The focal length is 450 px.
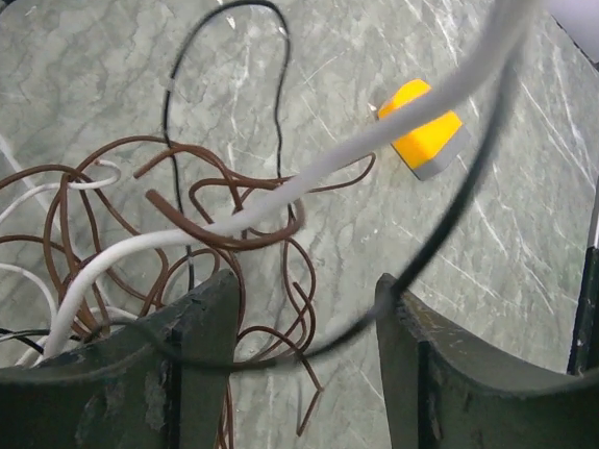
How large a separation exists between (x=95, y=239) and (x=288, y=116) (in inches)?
4.56

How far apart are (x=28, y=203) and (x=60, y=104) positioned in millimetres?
45

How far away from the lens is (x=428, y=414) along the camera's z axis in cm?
7.6

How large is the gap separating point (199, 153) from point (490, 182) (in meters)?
0.204

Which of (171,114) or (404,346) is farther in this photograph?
(171,114)

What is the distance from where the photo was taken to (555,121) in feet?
1.222

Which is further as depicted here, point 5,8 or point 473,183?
point 473,183

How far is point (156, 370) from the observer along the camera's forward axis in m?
0.078

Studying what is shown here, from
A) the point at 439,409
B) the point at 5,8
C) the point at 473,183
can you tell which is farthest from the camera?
the point at 473,183

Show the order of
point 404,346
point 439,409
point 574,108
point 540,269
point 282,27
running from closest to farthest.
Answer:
point 439,409
point 404,346
point 282,27
point 540,269
point 574,108

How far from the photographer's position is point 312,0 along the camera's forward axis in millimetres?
276

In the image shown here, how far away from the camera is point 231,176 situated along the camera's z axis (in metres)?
0.214

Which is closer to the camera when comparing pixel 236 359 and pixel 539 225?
pixel 236 359

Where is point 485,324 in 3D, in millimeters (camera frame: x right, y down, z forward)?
(115, 61, 269)

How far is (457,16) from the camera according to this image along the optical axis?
34.6 centimetres

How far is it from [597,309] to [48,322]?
0.352 meters

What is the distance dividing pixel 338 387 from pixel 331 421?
0.051 ft

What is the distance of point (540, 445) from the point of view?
44 mm

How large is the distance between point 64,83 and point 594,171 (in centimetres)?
40.5

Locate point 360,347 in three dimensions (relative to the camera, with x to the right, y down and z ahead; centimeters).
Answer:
(3.1, 6.2, 22.5)

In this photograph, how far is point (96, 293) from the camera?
176mm

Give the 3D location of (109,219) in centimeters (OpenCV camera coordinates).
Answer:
(-7.7, -0.2, 18.8)

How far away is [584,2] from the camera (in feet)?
1.500
